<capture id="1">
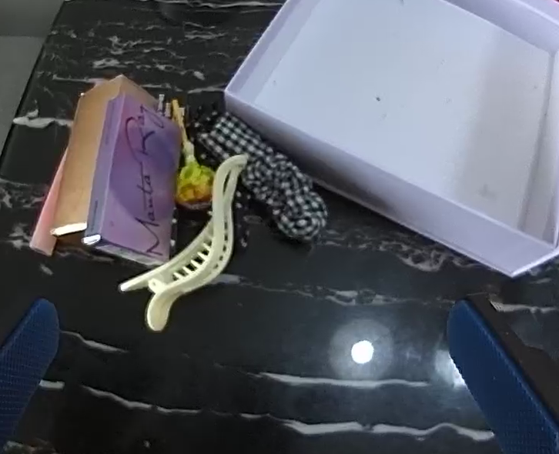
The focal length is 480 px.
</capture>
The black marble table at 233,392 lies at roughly 270 millimeters from the camera.
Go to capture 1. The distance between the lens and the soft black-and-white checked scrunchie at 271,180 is 284 millimeters.
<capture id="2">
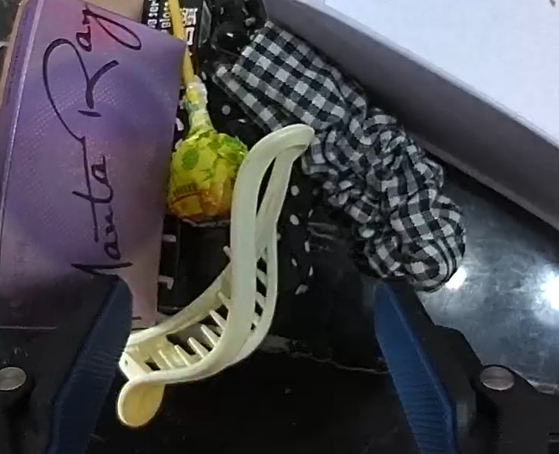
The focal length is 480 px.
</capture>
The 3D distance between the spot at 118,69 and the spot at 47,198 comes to 43 millimeters.
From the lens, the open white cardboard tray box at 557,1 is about 150 millimeters away.
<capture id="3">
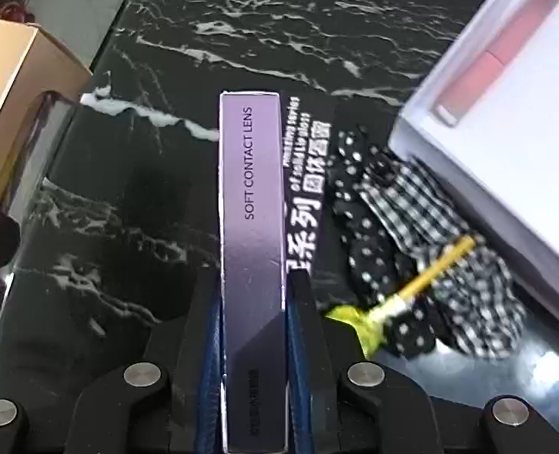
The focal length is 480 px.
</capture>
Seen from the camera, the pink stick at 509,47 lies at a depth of 207 millimeters.
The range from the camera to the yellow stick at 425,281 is 168 millimeters.
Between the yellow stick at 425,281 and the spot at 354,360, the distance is 89 millimeters.
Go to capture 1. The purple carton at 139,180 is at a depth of 255 millimeters.
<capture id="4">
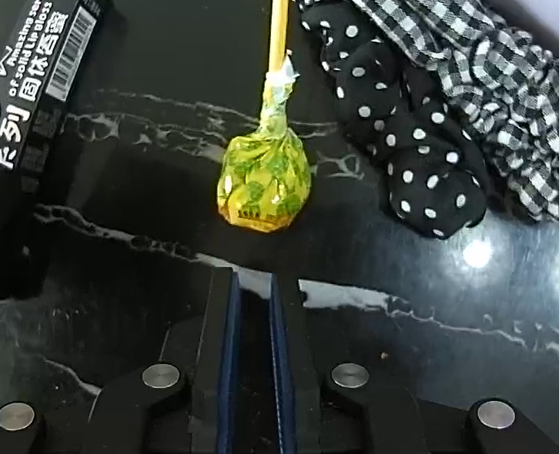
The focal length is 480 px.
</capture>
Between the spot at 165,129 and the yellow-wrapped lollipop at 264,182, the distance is 52 millimeters.
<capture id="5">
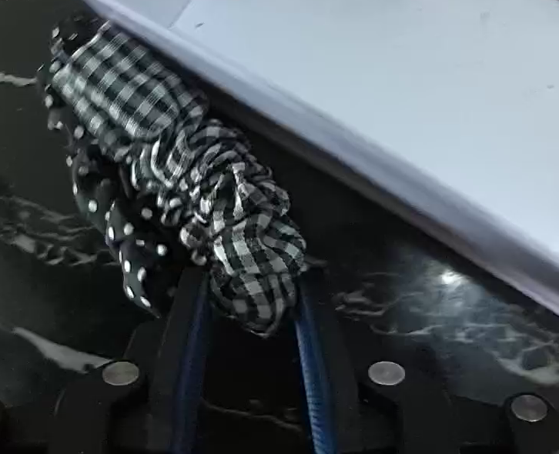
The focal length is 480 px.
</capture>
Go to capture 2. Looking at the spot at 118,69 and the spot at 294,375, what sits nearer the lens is the spot at 118,69.
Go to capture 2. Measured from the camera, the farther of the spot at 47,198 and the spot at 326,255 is the spot at 326,255.
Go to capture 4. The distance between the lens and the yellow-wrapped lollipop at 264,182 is 113 millimeters.
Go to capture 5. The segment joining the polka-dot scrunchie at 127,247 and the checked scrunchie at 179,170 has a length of 25 millimeters.
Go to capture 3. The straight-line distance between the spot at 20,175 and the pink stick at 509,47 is 225 millimeters.
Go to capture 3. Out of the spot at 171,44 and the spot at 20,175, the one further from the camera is the spot at 171,44.
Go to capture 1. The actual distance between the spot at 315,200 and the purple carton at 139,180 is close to 103 millimeters.
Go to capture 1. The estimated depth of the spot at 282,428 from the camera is 264 millimeters.
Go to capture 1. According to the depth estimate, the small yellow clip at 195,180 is 270 millimeters from the camera.
